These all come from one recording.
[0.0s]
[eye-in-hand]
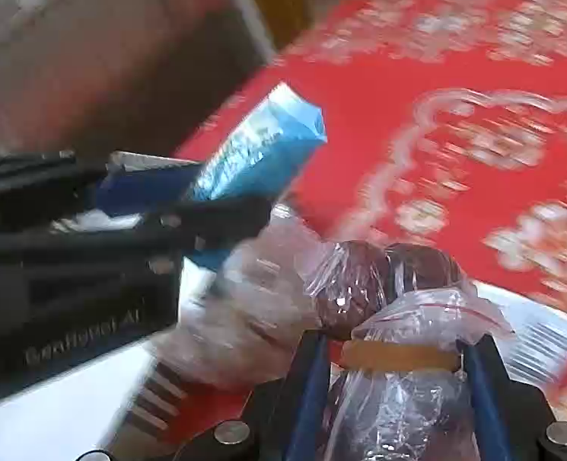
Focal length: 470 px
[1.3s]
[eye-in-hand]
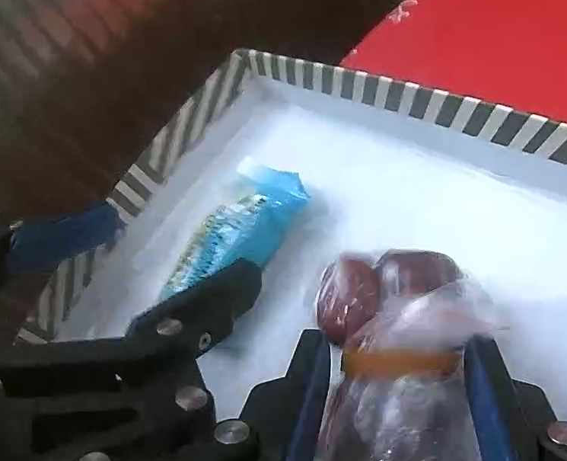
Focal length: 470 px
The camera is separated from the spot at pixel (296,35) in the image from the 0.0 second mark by 78.8 cm.
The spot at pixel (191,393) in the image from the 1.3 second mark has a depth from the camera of 10.0 cm.
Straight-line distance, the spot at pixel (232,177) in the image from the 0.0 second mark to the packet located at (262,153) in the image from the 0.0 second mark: 1.5 cm.
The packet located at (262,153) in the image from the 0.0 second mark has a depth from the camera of 17.8 cm.
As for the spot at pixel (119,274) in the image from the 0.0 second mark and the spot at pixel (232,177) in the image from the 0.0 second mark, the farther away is the spot at pixel (232,177) in the image from the 0.0 second mark.
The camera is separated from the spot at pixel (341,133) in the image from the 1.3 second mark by 21.4 cm.
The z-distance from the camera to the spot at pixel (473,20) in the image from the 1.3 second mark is 22.3 cm.
